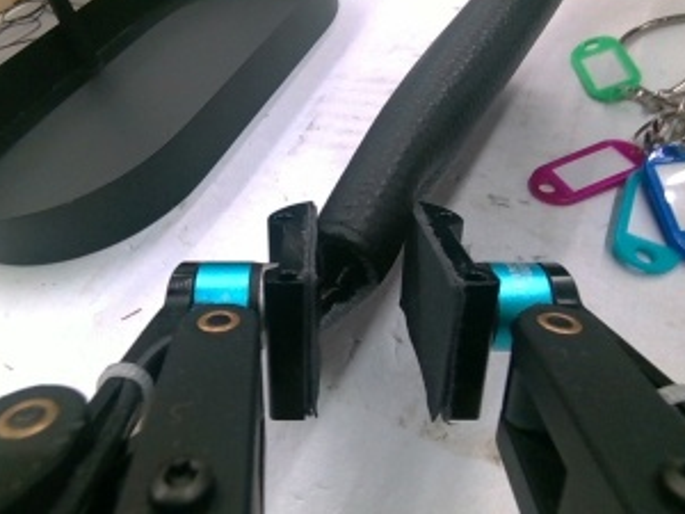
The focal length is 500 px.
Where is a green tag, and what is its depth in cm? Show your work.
Position in the image: (608, 74)
Endpoints: (583, 81), (629, 55)
Size in the image = sqrt((629 - 583)**2 + (81 - 55)**2) = 53 px
Actual size ~ 2.4 cm
Depth = focal length * actual size / size in the image = 500 * 2.4 / 53 = 22.6 cm
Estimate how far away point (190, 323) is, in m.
0.074
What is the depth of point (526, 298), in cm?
8.1
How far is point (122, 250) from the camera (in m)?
0.218
